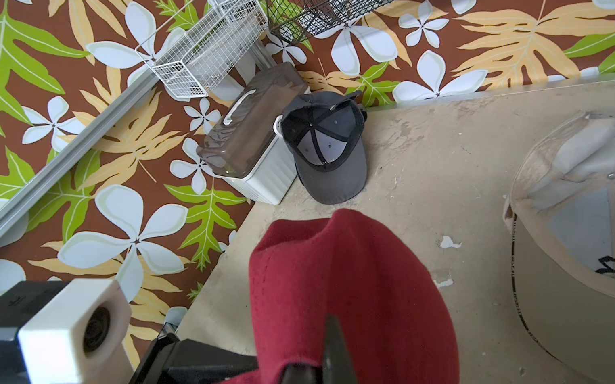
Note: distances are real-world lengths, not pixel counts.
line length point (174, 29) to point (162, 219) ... 17.8 in
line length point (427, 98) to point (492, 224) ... 15.3 in
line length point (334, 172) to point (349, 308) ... 20.4 in
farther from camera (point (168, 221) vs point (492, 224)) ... point (168, 221)
